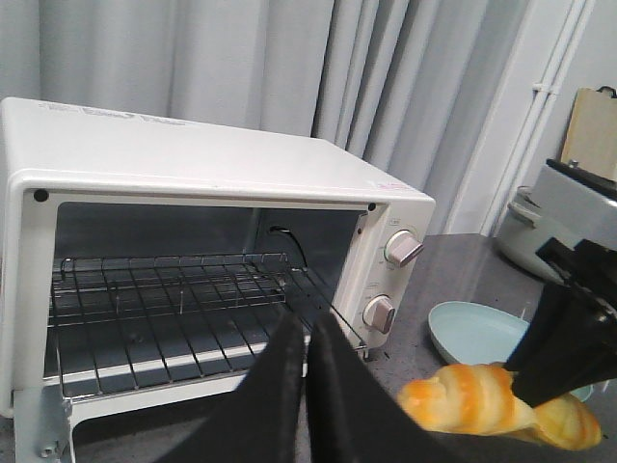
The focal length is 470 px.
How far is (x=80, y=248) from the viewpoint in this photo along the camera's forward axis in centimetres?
53.3

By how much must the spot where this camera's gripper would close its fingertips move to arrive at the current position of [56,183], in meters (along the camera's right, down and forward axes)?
(-0.150, -0.050, 0.169)

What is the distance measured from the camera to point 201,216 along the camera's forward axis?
1.951 ft

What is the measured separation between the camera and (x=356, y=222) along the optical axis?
48.3 centimetres

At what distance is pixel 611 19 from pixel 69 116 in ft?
3.578

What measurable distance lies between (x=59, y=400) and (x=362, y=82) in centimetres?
63.4

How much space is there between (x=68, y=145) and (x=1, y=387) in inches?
6.69

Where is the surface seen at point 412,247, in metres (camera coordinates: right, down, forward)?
(0.099, 0.034, 0.455)

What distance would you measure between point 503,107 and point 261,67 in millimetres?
589

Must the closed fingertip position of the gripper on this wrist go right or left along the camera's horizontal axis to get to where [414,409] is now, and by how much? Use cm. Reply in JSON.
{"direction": "right", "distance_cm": 6.7}

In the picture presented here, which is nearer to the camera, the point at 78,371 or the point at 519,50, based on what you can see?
the point at 78,371

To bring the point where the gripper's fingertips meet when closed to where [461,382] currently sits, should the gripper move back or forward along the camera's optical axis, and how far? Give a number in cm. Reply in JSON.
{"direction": "forward", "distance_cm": 19.1}

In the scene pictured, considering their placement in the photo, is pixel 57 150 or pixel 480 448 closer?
pixel 57 150

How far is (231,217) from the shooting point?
61.7 centimetres

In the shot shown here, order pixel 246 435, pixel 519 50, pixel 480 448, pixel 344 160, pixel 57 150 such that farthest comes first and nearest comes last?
pixel 519 50 > pixel 344 160 > pixel 480 448 > pixel 57 150 > pixel 246 435

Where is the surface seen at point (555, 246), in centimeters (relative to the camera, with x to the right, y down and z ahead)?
(17.2, 2.4, 33.5)

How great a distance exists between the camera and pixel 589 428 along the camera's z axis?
0.976 ft

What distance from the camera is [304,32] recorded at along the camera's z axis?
2.270 ft

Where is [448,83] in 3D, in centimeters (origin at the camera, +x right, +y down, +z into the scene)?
(25.4, -23.4, 86.8)

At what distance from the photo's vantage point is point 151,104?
600 millimetres

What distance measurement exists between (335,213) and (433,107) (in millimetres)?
463

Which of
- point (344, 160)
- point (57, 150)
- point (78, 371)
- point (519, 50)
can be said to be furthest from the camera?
point (519, 50)

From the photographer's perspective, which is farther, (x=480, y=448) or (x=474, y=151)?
(x=474, y=151)

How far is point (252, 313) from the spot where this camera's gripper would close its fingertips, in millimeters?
433

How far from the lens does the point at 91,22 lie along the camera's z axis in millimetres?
537

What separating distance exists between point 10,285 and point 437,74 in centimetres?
76.5

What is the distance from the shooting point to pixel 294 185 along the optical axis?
390 mm
